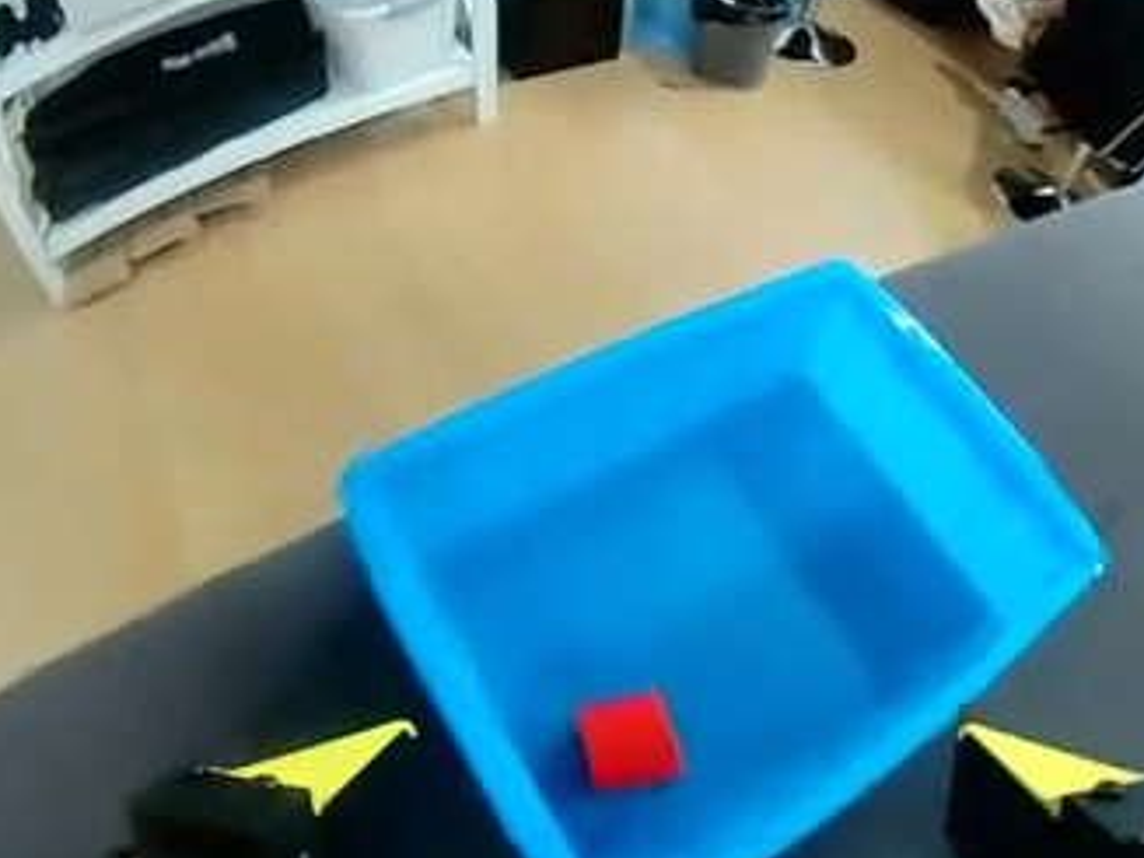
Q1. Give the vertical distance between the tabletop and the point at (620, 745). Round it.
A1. Approximately 4 centimeters

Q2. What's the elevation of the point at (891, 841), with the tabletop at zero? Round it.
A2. Approximately 0 centimeters

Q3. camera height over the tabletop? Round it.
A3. Approximately 28 centimeters

